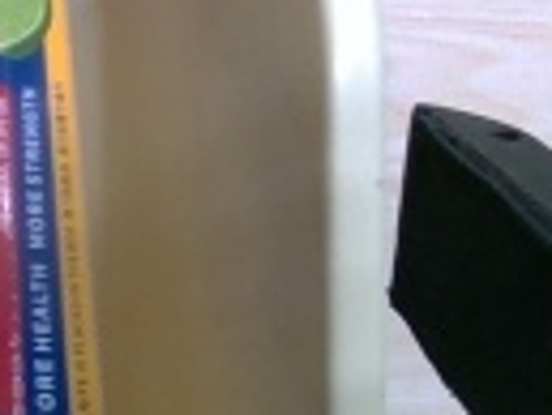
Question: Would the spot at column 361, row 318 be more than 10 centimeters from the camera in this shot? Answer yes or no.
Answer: Yes

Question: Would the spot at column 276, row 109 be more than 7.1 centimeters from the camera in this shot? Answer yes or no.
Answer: Yes

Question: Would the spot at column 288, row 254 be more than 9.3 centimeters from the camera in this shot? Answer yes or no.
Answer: Yes

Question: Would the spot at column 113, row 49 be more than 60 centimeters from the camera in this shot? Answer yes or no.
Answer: No

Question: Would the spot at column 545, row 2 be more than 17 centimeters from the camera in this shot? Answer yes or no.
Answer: Yes

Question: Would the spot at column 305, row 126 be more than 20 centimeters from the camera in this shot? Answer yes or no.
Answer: No

